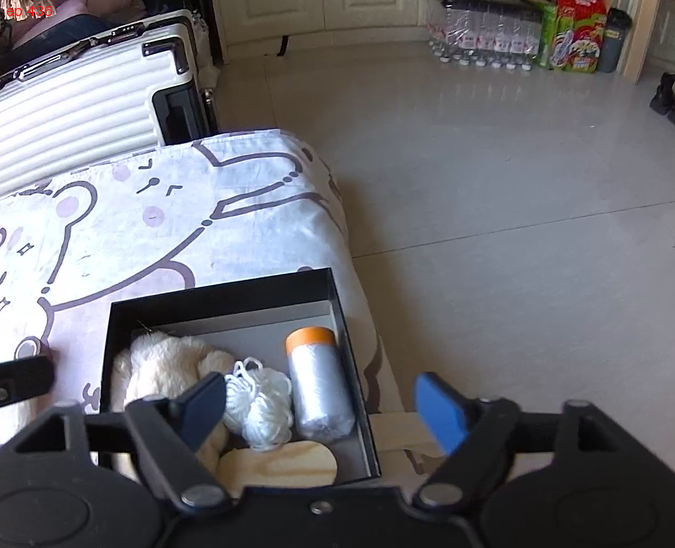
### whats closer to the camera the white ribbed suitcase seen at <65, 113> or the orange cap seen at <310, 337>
the orange cap

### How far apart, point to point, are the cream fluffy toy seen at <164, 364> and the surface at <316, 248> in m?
around 0.222m

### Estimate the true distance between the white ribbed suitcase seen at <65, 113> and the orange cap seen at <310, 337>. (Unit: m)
around 0.531m

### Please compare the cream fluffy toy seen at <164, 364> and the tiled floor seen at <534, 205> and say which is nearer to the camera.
the cream fluffy toy

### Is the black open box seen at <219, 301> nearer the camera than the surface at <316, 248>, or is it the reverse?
the black open box seen at <219, 301>

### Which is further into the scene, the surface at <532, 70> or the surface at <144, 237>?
the surface at <532, 70>

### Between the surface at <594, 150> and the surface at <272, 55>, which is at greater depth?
the surface at <272, 55>

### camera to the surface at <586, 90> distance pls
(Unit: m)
around 1.151m

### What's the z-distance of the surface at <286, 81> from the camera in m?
around 1.135m

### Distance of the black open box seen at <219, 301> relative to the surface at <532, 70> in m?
around 1.413m

